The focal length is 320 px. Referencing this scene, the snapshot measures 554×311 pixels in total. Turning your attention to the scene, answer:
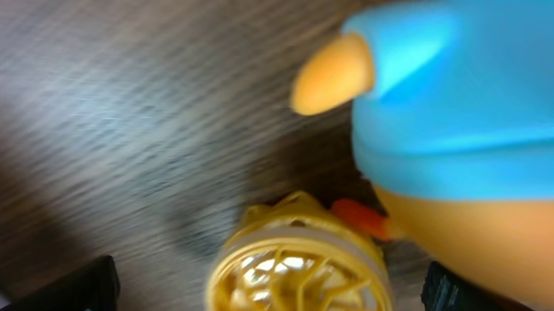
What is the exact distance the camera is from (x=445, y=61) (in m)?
0.05

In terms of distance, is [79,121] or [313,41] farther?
[79,121]

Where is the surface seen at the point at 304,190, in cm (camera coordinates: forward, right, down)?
(10.0, 0.9, 1.1)

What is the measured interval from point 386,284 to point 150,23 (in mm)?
98

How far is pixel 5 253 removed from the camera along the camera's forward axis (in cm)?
13.3

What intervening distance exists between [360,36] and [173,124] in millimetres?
67

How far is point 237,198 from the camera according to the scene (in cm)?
10.5

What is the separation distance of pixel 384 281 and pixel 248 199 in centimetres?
4.7

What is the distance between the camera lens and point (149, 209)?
4.43 inches

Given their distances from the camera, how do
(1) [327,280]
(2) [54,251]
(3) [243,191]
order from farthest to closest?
(2) [54,251] → (3) [243,191] → (1) [327,280]

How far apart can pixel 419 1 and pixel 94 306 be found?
0.10 meters

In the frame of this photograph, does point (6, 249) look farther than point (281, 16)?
Yes

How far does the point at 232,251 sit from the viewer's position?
0.08 metres

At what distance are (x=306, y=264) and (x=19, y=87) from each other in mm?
109

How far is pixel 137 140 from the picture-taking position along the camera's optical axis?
0.10 m

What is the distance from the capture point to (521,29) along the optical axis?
0.04m

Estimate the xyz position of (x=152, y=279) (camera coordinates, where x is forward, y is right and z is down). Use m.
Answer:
(0.124, -0.049, 0.049)

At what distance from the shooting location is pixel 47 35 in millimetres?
97

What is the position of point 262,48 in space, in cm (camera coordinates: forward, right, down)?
(8.7, -0.4, -3.0)

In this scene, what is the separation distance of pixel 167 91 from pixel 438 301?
10.0cm

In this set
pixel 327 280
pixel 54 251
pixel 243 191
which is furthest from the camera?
pixel 54 251

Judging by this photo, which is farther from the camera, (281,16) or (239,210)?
(239,210)

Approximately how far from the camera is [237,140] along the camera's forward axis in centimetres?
9.8
